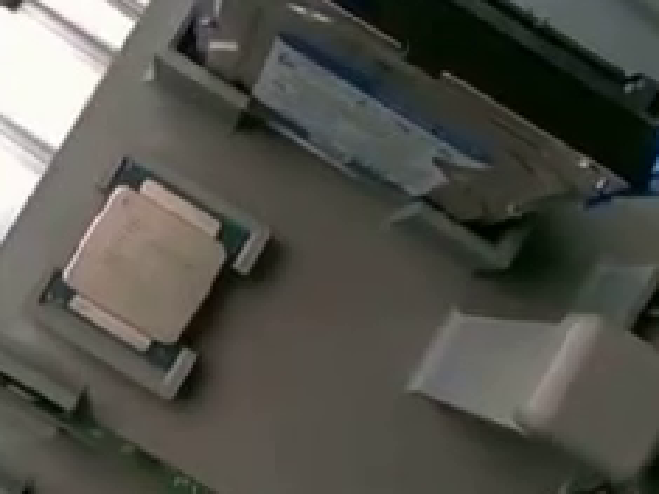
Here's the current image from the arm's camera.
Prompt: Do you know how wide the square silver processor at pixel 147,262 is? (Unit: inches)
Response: around 1.7 inches

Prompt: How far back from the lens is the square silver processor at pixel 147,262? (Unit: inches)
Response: around 14.0 inches

